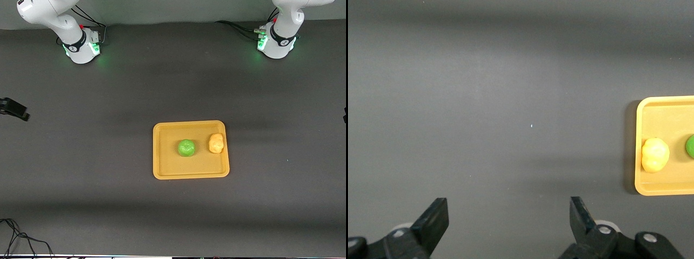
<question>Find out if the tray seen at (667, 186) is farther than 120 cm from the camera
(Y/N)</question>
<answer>N.</answer>
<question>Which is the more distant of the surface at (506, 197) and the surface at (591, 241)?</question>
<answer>Comparing the surface at (591, 241) and the surface at (506, 197), the more distant object is the surface at (506, 197).</answer>
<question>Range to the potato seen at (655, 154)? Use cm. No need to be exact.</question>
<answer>The picture puts the potato seen at (655, 154) at a depth of 53 cm.</answer>
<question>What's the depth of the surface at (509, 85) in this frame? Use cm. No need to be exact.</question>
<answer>The surface at (509, 85) has a depth from the camera of 55 cm.</answer>
